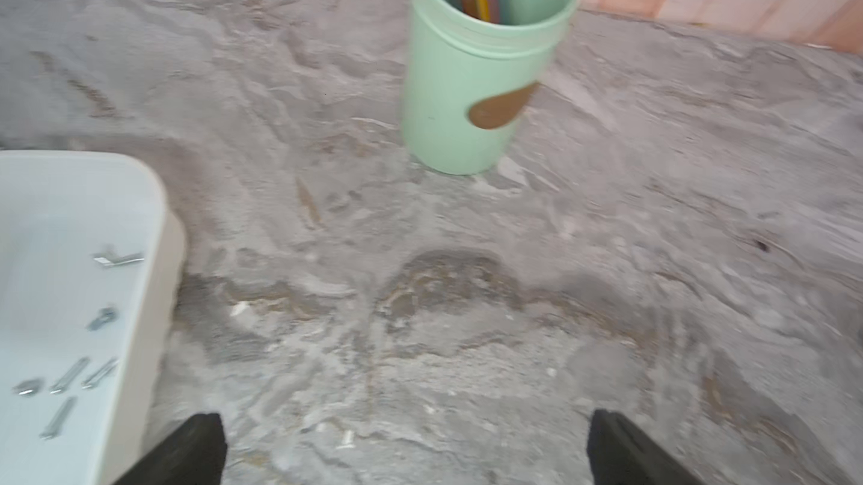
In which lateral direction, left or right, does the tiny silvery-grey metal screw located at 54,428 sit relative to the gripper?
That's left.
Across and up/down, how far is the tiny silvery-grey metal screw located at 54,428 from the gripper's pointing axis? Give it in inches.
The sideways and vertical offset from the gripper's axis to the tiny silvery-grey metal screw located at 54,428 is 9.4 in to the left and 6.3 in down.
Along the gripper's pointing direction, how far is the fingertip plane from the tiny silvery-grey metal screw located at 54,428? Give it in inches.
The tiny silvery-grey metal screw located at 54,428: 4.5 in.
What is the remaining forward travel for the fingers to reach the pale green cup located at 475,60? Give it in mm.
It's 205 mm.
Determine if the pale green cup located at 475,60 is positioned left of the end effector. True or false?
false
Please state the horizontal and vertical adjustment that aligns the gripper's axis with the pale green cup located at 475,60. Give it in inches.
The in-plane displacement from the gripper axis to the pale green cup located at 475,60 amounts to 1.5 in to the right and 2.0 in up.
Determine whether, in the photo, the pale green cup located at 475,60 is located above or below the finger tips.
The pale green cup located at 475,60 appears above the finger tips in the photo.
